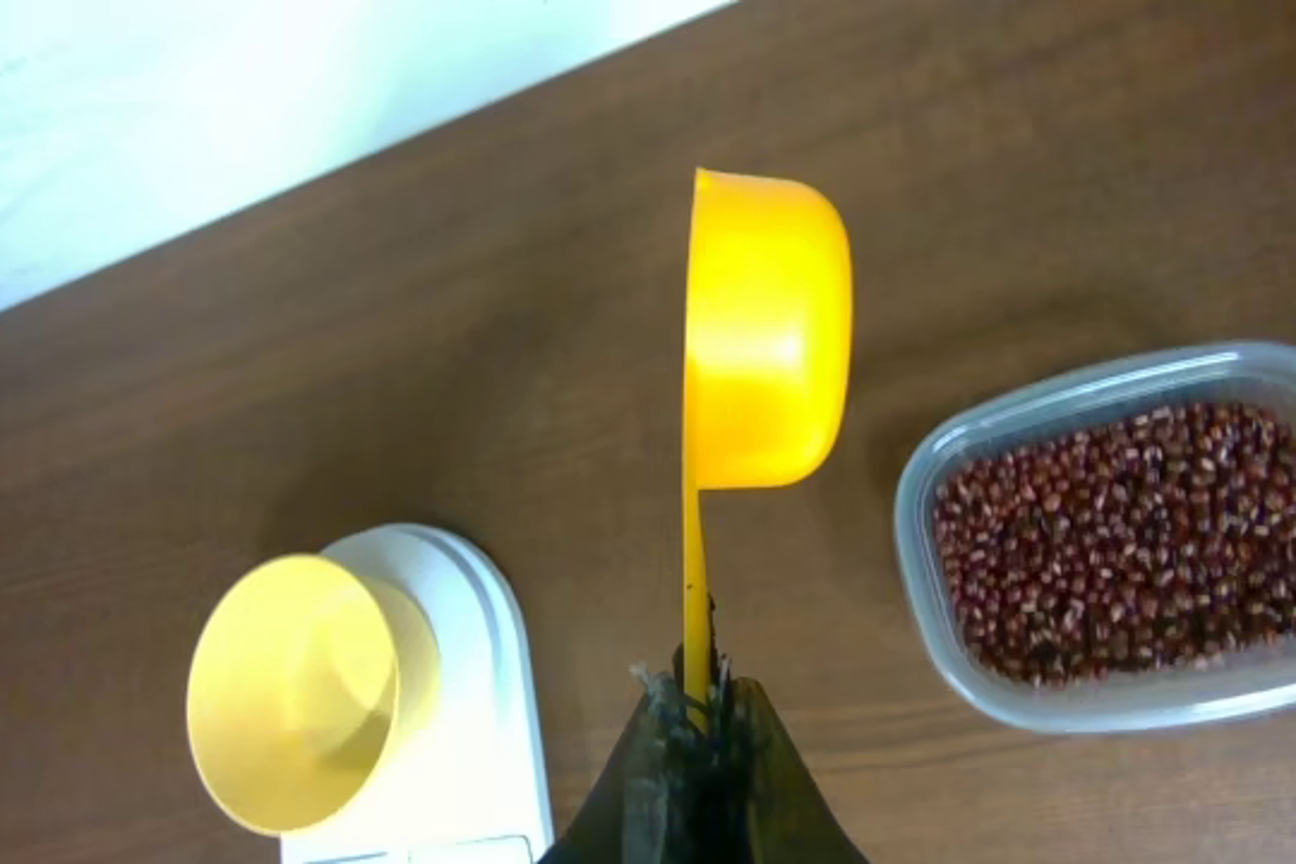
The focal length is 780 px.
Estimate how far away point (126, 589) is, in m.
0.505
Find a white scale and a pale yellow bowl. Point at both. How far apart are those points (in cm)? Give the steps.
White scale: at (450, 807), depth: about 37.6 cm
Pale yellow bowl: at (310, 687), depth: about 39.3 cm
Gap across the image: about 9.3 cm
Depth gap = 39.3 - 37.6 = 1.7 cm
Distance = sqrt(gap across the image^2 + depth gap^2) = sqrt(9.3^2 + 1.7^2) = 9.5 cm
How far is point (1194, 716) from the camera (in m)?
0.255
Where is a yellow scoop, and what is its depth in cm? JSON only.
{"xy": [769, 267], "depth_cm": 11.0}
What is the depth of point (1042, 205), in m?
0.373
